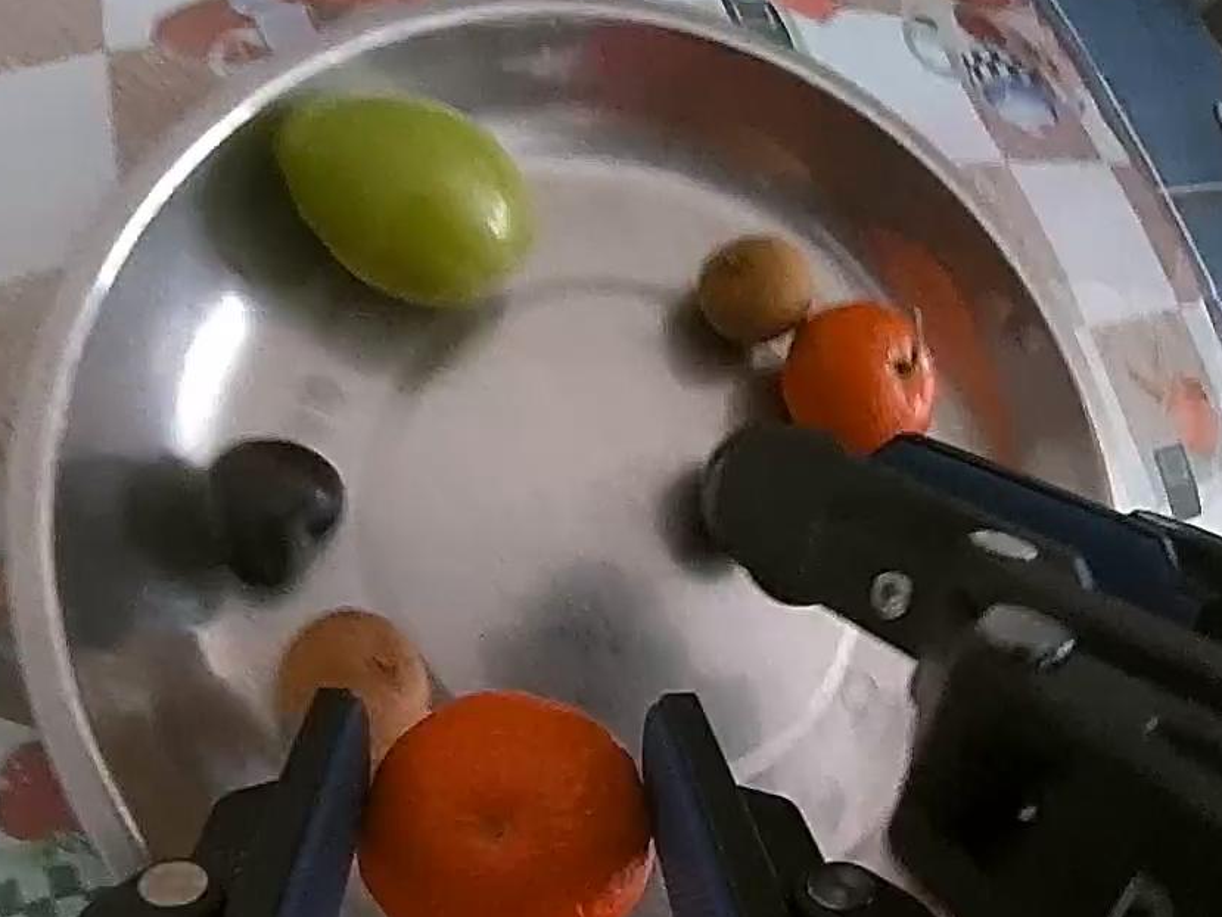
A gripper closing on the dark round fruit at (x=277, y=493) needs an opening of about 0.023 meters.
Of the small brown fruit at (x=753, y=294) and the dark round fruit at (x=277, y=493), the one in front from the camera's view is the dark round fruit.
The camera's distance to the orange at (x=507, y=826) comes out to 0.107 meters.
